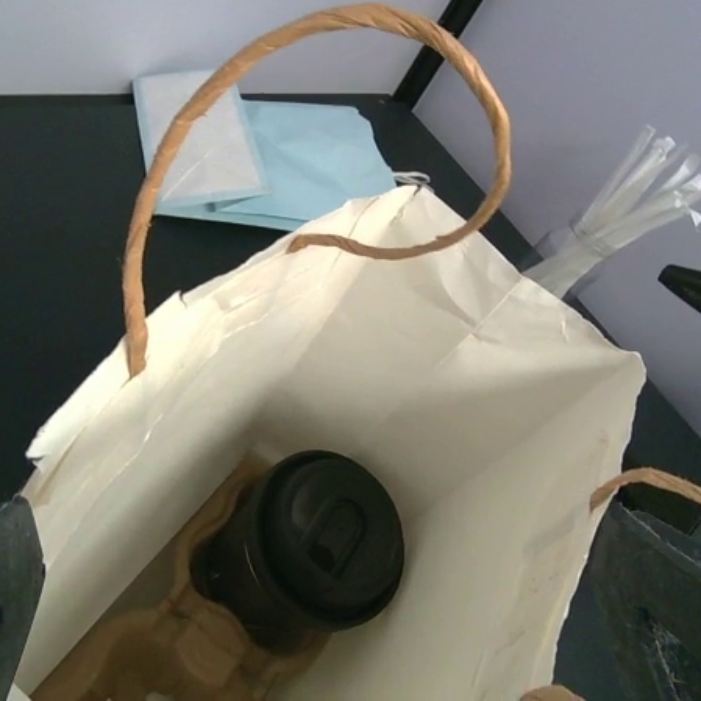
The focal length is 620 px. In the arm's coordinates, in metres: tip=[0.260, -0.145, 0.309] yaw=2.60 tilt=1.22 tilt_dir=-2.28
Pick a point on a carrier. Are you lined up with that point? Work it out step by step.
Carrier: pixel (142, 647)
Going straight down, the gripper lands: below the image
Offset right in the image ~ 0.020 m
Offset up in the image ~ 0.050 m
Image right, in the arm's axes = (cos(yaw), sin(yaw)) = (cos(2.60), sin(2.60)) = (-0.857, 0.516)
Image up, in the arm's axes = (-sin(yaw), cos(yaw)) = (-0.516, -0.857)
Move = offset right * image right + offset up * image up = 0.020 * (-0.857, 0.516) + 0.050 * (-0.516, -0.857) = (-0.043, -0.033) m
Goal = tip + move = (0.260, -0.145) + (-0.043, -0.033) = (0.217, -0.178) m
Length of the move = sqrt((-0.043)**2 + (-0.033)**2) = 0.054 m
Lined up (within 0.02 m)? 0.054 >= 0.02, so no
